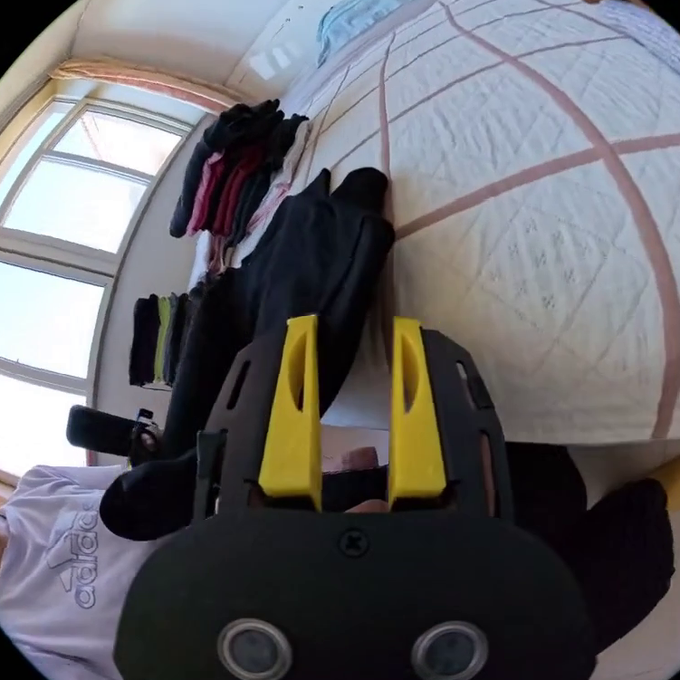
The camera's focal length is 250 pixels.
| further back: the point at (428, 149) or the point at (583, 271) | point at (428, 149) |
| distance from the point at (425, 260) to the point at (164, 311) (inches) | 43 |
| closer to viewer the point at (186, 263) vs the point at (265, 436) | point at (265, 436) |
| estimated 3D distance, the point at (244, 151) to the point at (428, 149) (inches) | 17 |
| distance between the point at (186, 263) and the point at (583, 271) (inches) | 67 |
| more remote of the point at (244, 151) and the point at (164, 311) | point at (164, 311) |
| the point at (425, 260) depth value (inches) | 7 |
